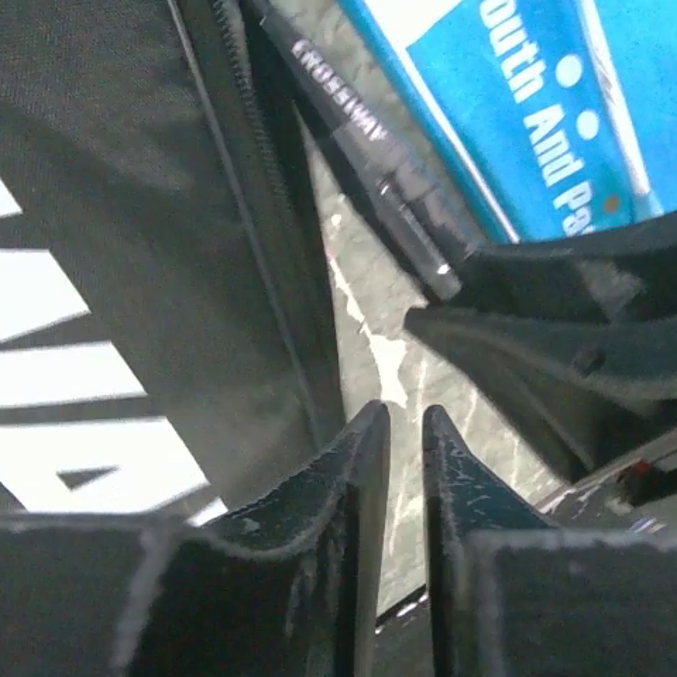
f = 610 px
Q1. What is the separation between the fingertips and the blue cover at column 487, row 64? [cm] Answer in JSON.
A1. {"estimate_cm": 15.2}

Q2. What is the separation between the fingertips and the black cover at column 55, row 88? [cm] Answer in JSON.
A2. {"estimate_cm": 14.4}

